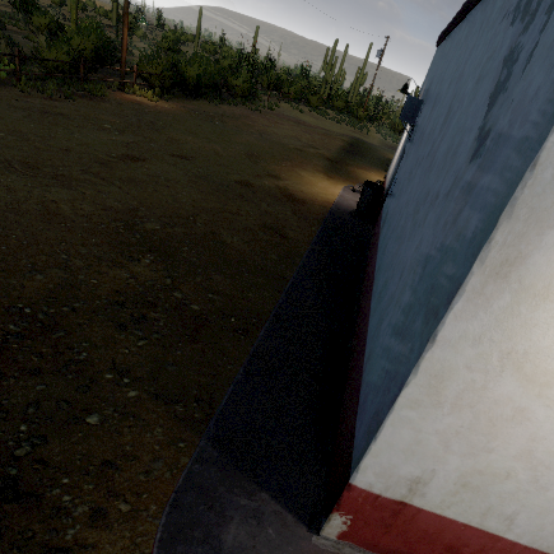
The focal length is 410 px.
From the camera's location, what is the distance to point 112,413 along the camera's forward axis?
4.04 metres

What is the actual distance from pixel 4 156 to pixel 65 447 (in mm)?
7252

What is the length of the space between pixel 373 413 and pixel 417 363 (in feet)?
2.70

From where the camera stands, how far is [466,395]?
2.40 meters

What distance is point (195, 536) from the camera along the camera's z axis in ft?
10.2

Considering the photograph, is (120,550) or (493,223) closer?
(493,223)

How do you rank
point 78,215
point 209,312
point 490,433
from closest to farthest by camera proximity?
1. point 490,433
2. point 209,312
3. point 78,215

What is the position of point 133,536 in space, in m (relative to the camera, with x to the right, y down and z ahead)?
(-1.09, 1.99, 3.05)

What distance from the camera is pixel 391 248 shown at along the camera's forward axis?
5.72 m

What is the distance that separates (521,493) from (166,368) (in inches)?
147

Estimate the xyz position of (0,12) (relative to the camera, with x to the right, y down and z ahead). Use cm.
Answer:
(-2157, -2068, 3844)

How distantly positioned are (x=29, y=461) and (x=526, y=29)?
16.5 feet

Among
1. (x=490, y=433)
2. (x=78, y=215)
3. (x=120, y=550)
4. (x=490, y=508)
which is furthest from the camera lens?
(x=78, y=215)

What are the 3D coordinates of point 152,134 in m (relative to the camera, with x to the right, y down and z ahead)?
(-3.64, -4.19, 13.48)

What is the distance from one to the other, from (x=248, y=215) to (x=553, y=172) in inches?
322

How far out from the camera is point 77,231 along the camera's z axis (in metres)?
6.97

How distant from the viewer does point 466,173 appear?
3038 millimetres

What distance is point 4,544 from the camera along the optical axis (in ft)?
9.43

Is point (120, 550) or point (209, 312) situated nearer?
point (120, 550)

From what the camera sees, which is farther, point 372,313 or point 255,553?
point 372,313

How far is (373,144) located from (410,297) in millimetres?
27991

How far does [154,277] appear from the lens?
6.38m

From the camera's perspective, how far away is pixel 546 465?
244cm
